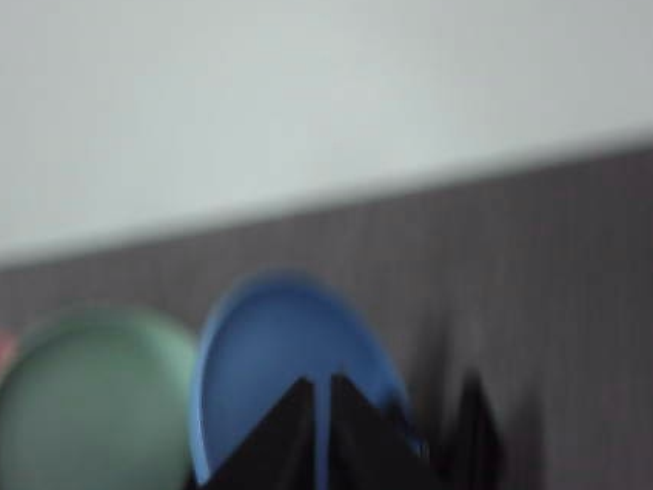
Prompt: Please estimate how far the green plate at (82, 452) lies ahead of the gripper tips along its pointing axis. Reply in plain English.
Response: Projected onto the approach axis, the distance from the fingertips to the green plate at (82, 452) comes to 26.4 centimetres.

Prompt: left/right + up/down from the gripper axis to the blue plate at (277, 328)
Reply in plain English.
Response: To center the blue plate at (277, 328) on the tool axis, the gripper moves 2.5 centimetres left and 13.4 centimetres down.

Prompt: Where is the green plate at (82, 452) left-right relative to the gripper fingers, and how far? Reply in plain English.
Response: The lateral shift required before the jaws line up with the green plate at (82, 452) is 15.3 centimetres left.

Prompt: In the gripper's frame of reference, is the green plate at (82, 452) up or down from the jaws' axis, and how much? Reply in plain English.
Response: The up/down move of the end effector in its own frame that lines it up with the green plate at (82, 452) is 22.2 centimetres down.

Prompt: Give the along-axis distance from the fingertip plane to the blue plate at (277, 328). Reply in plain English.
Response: The gripper's remaining advance to be level with the blue plate at (277, 328) is 26.6 centimetres.

